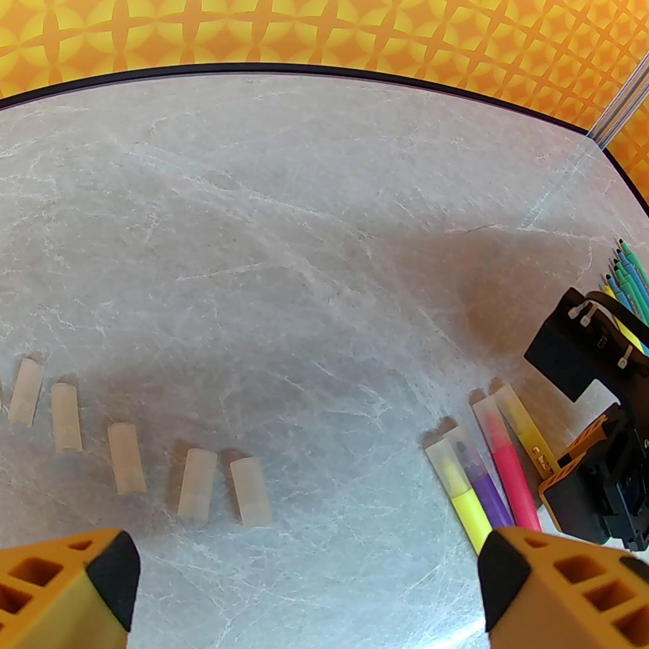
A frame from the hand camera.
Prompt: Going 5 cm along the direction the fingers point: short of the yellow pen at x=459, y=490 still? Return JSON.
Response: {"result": true}

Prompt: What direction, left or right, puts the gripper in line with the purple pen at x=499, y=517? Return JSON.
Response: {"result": "right"}

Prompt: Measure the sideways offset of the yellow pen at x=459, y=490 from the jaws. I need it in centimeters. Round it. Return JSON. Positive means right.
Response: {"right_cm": 10}

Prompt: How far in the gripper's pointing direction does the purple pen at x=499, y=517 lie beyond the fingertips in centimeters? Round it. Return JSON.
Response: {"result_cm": 8}

